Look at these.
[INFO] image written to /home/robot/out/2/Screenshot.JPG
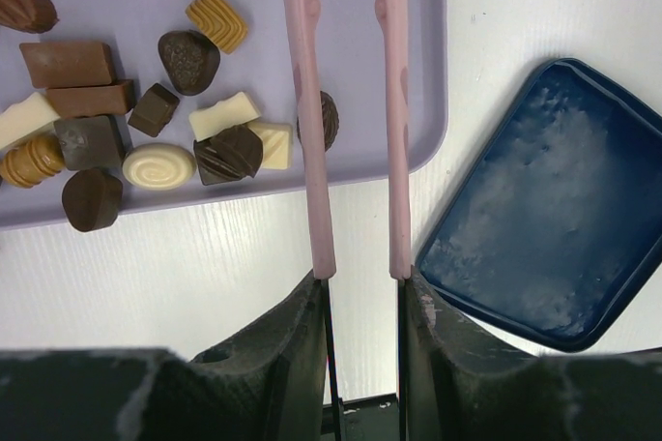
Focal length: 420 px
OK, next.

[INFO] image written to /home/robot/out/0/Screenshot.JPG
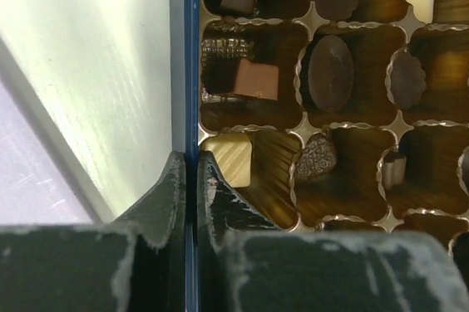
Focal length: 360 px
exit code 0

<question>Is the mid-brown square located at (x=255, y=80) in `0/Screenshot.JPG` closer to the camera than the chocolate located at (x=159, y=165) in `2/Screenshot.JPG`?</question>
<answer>yes</answer>
